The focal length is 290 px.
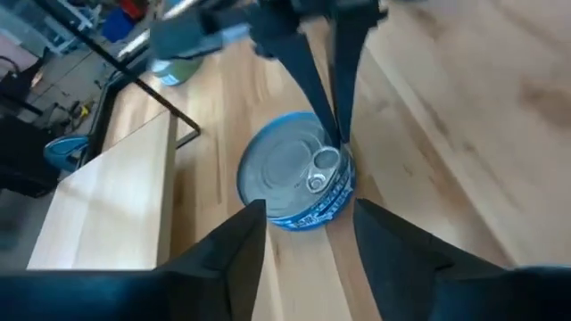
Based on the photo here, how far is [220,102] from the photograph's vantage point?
346 millimetres

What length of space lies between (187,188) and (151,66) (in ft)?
0.786

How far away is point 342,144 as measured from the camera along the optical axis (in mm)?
191

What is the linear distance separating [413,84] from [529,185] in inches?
4.09

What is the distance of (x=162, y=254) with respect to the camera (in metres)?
0.214

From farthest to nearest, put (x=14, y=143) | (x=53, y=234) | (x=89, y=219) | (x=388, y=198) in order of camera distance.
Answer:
(x=14, y=143) → (x=53, y=234) → (x=89, y=219) → (x=388, y=198)

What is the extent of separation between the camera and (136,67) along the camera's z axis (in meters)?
0.524

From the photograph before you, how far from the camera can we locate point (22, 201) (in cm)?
288.4

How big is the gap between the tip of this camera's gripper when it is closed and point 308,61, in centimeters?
9.3

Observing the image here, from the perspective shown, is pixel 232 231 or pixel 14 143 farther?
pixel 14 143

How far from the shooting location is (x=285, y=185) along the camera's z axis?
198mm

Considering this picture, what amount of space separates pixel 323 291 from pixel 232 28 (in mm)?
169

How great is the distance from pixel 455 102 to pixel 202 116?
0.879ft

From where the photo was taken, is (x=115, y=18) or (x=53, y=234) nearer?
(x=53, y=234)

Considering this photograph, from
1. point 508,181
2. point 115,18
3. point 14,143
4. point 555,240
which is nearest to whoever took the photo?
point 555,240

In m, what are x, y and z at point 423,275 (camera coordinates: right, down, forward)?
(0.030, 0.025, 0.063)

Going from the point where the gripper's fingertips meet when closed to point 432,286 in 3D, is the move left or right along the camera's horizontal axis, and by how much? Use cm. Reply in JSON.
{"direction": "right", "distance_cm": 2.0}

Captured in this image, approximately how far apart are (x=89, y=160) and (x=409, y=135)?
449 millimetres

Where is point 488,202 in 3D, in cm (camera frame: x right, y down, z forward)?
(11.1, 2.2, 15.9)

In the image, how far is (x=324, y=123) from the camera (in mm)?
182

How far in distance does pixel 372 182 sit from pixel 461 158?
0.056 meters

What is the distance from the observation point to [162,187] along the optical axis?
24.6 centimetres

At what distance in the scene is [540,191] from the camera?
14.9 cm

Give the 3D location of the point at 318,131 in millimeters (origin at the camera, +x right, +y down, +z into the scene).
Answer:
(22, -22, 205)

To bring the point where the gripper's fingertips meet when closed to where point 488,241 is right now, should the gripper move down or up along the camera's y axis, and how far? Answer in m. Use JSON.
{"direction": "down", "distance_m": 0.022}

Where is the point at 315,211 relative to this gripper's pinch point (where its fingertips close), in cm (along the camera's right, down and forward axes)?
(0.7, 1.1, 7.2)

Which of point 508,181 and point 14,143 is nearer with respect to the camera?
point 508,181
